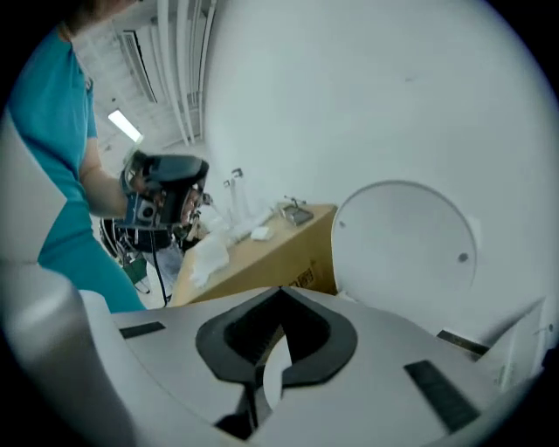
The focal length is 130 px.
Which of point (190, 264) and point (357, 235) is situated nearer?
point (357, 235)

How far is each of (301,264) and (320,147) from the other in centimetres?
54.3

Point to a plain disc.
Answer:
(403, 253)

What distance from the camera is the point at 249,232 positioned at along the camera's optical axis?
2.427 ft

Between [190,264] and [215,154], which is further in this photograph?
[215,154]

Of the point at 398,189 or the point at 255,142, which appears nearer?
the point at 398,189

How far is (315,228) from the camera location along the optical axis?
572mm

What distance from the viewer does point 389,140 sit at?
12.01 inches

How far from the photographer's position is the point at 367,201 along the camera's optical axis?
263mm

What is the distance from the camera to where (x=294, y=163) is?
73.8 centimetres

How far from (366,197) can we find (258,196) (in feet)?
4.288

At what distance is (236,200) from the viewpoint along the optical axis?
1.212 m

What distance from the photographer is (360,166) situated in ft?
1.431

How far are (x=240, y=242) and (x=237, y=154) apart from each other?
49.05 inches

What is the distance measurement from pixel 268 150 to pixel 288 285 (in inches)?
34.64

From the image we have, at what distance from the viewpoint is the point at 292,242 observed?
1.723 feet

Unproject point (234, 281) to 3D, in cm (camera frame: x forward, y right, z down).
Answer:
(42.9, -16.0, 21.2)

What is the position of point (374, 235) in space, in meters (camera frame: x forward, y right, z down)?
(0.272, 0.224, 0.032)
